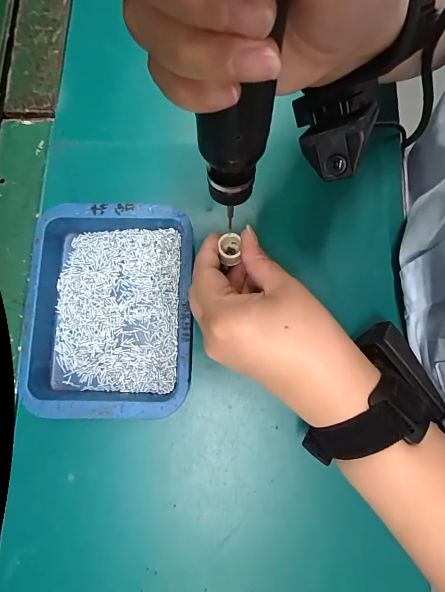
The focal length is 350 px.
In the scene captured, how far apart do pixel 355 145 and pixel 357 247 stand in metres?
0.133

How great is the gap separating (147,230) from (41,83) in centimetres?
17.8

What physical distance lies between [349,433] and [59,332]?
0.218m

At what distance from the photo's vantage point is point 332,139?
17.7 centimetres

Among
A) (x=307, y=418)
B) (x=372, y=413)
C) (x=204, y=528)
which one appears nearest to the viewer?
(x=372, y=413)

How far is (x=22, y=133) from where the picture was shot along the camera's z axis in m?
0.310

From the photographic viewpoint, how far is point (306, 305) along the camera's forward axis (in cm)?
21.5

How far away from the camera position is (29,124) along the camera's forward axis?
31.2 centimetres

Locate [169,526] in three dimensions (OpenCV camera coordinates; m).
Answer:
(-0.093, 0.406, 0.611)

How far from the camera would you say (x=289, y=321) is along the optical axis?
0.204m

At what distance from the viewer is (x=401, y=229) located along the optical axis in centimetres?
29.6

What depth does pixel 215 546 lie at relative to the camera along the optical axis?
2.284 feet

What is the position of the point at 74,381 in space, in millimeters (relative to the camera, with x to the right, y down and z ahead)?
(-112, 65, 264)

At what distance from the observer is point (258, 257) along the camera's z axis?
238mm

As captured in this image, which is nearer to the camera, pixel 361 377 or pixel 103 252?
pixel 361 377

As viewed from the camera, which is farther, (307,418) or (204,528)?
(204,528)

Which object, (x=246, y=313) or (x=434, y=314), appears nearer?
(x=246, y=313)

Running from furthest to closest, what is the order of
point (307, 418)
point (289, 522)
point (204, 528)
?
point (289, 522) → point (204, 528) → point (307, 418)

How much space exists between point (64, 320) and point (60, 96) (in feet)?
0.670

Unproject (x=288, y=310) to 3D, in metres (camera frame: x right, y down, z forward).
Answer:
(0.040, 0.009, 0.209)

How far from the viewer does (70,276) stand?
10.96 inches

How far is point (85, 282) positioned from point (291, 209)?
178mm

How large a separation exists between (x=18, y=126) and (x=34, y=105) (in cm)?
2.3
